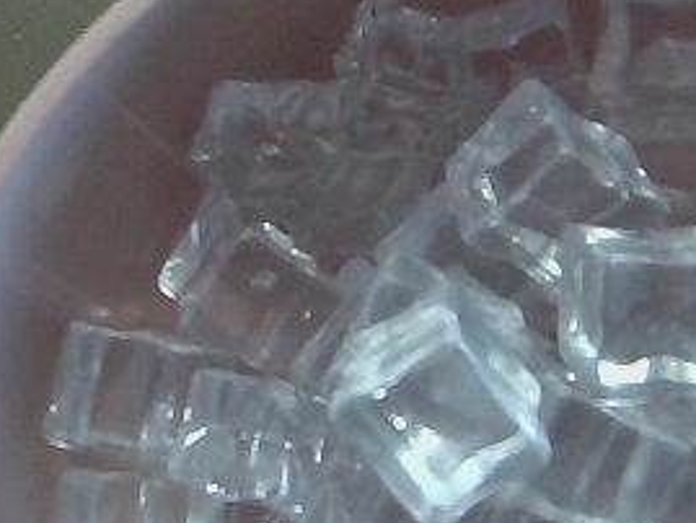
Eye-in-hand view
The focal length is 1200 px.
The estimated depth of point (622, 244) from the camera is nineteen centimetres.
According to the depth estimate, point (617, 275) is nineteen centimetres from the camera.
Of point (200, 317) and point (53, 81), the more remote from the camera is point (200, 317).
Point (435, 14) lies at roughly nineteen centimetres from the camera.
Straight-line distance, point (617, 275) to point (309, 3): six centimetres.
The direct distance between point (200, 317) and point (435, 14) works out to six centimetres.
